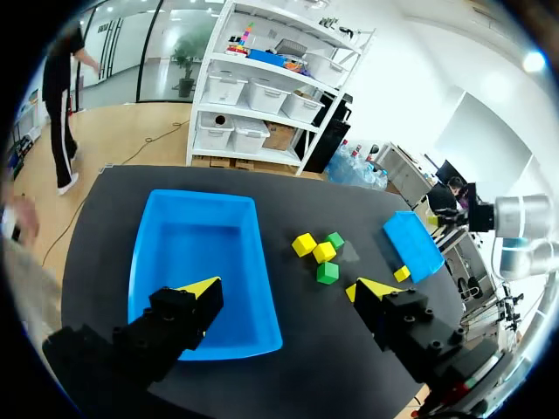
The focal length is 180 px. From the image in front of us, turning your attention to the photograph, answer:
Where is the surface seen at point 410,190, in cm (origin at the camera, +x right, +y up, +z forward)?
(201.1, 37.5, 253.9)

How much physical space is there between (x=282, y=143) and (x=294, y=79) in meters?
0.684

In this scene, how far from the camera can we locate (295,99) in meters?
1.269

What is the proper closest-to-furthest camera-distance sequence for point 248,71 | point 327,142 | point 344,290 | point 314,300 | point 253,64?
point 314,300, point 344,290, point 253,64, point 248,71, point 327,142

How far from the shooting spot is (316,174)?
6.760ft

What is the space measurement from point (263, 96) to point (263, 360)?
147.5 cm

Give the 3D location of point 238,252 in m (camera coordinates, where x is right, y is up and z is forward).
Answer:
(-0.084, -0.066, 0.298)

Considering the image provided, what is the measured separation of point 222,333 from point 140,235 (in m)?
0.169

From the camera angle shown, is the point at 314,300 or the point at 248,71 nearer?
the point at 314,300

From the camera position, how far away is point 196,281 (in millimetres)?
236

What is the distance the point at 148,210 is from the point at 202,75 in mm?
1219

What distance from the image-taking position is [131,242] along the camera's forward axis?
0.714 ft

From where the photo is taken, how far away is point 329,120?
1459 mm

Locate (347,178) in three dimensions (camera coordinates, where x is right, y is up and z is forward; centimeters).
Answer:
(61.9, 36.6, 183.5)

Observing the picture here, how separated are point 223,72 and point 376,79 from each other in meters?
1.807

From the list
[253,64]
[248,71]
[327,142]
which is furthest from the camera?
[327,142]

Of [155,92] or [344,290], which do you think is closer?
[344,290]

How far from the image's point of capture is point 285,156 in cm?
175.9

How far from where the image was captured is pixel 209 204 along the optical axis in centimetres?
27.3

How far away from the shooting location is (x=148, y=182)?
0.976 ft

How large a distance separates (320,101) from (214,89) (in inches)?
41.15

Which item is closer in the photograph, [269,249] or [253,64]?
[269,249]

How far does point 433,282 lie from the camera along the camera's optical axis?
47.4cm
